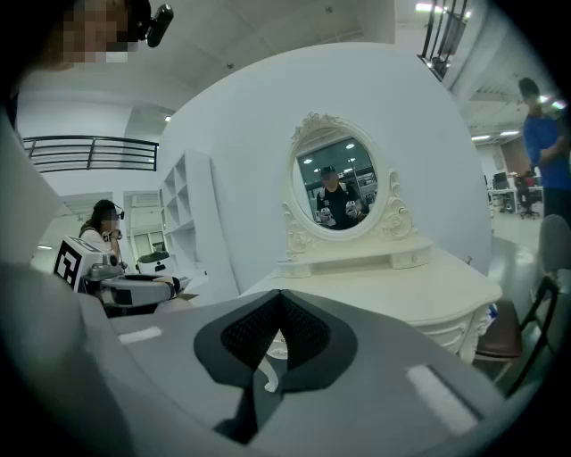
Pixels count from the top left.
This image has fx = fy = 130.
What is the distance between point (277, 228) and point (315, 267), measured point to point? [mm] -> Close to 345 mm.
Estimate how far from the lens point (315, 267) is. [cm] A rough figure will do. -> It's roughly 69 cm from the lens.
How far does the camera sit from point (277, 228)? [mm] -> Maybe 875 mm.
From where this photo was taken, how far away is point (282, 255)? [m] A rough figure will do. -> Depth: 0.88 m.
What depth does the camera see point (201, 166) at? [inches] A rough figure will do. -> 43 in from the camera.
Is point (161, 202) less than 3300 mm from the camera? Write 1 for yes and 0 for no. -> 1
